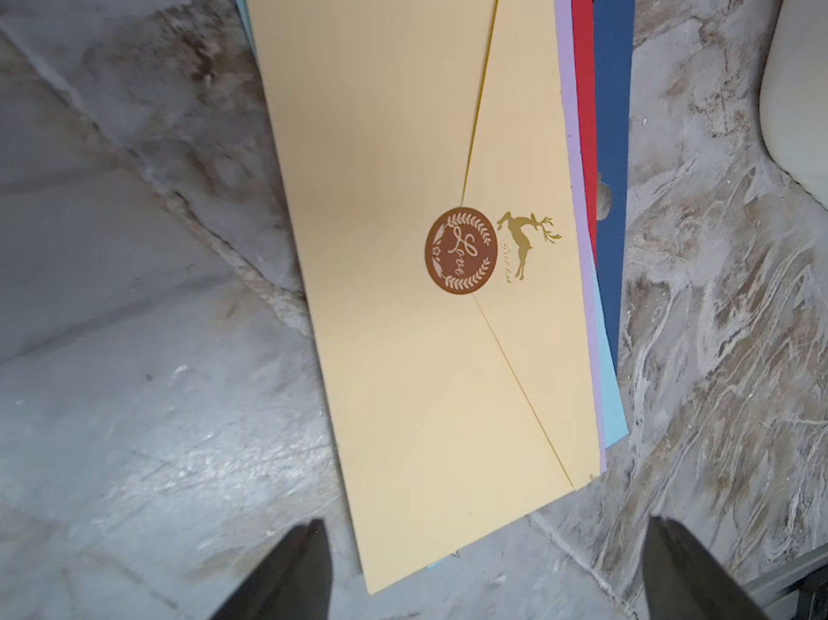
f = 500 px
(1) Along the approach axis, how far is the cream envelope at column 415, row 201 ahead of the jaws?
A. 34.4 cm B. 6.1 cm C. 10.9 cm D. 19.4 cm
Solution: C
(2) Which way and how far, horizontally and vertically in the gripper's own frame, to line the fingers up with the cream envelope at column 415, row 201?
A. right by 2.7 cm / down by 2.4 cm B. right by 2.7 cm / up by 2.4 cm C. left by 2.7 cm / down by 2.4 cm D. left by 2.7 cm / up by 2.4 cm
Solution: D
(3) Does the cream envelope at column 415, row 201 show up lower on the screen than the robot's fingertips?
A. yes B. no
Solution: B
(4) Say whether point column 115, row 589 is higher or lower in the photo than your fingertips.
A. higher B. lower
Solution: B
